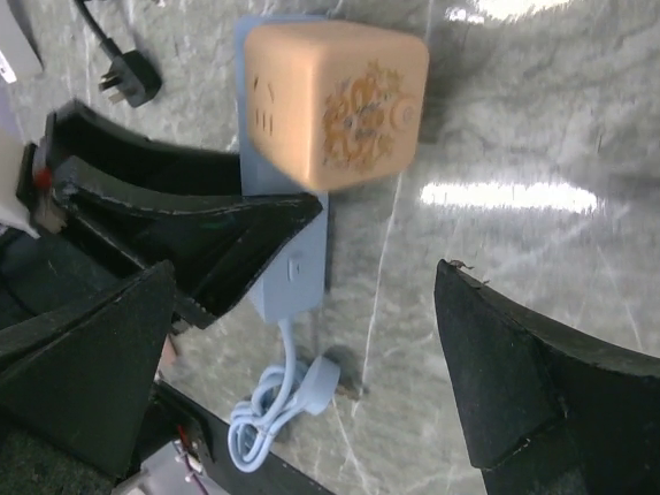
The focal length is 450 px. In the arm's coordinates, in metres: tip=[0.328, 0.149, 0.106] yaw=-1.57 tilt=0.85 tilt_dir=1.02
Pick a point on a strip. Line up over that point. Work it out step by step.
Strip: at (292, 276)
Going straight down, the gripper lands at: (449, 189)
Error right in the picture ≈ -0.075 m
Error up in the picture ≈ -0.069 m
Picture right, in the arm's axes = (cos(yaw), sin(yaw)) = (cos(-1.57), sin(-1.57)) = (0.001, -1.000)
Picture up, in the arm's axes = (-sin(yaw), cos(yaw)) = (1.000, 0.001)
Move = error right × picture right + error up × picture up = -0.075 × (0.001, -1.000) + (-0.069) × (1.000, 0.001) = (-0.069, 0.075) m
Target = tip + move = (0.328, 0.149) + (-0.069, 0.075) = (0.259, 0.224) m
Distance to move = √((-0.069)² + 0.075²) = 0.102 m
Already lined up (within 0.02 m)? 0.102 ≥ 0.02, so no
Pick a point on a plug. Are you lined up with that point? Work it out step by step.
Plug: at (317, 386)
Going straight down, the gripper lands at: (449, 189)
Error right in the picture ≈ -0.060 m
Error up in the picture ≈ -0.152 m
Picture right, in the arm's axes = (cos(yaw), sin(yaw)) = (cos(-1.57), sin(-1.57)) = (0.001, -1.000)
Picture up, in the arm's axes = (-sin(yaw), cos(yaw)) = (1.000, 0.001)
Move = error right × picture right + error up × picture up = -0.060 × (0.001, -1.000) + (-0.152) × (1.000, 0.001) = (-0.152, 0.060) m
Target = tip + move = (0.328, 0.149) + (-0.152, 0.060) = (0.176, 0.209) m
Distance to move = √((-0.152)² + 0.060²) = 0.163 m
Lined up (within 0.02 m)? 0.163 ≥ 0.02, so no
